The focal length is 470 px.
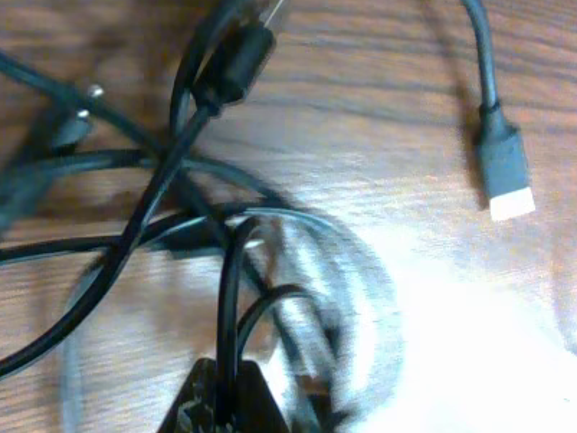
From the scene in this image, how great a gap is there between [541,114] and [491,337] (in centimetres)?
10.4

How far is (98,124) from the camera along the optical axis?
101mm

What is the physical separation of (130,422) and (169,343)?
26 mm

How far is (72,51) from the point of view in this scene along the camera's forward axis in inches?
3.68

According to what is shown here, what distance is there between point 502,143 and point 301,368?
0.107m

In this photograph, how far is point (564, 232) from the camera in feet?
0.779

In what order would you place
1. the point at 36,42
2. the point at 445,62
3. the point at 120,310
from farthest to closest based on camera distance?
the point at 445,62 > the point at 120,310 > the point at 36,42

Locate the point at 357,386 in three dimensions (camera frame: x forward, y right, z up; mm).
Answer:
(185, 26, -66)

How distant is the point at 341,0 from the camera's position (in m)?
0.128

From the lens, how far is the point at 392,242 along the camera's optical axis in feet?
0.554

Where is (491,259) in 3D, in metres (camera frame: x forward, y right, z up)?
(0.209, 0.086, -0.018)

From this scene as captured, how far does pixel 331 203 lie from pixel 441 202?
0.169ft

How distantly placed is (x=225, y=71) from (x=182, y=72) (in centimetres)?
1.1

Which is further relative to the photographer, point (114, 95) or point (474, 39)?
point (474, 39)

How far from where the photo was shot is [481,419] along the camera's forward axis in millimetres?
253

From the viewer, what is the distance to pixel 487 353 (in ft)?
0.764

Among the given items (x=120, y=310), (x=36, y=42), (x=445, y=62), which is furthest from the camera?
(x=445, y=62)

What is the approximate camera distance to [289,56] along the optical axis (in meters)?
0.124

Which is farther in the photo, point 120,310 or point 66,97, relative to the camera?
point 120,310

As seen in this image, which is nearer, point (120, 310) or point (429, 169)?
point (120, 310)

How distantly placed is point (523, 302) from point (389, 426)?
0.090 metres

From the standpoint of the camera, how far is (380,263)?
170mm

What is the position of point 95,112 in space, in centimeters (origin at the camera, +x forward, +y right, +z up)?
(9.9, -4.3, 2.3)
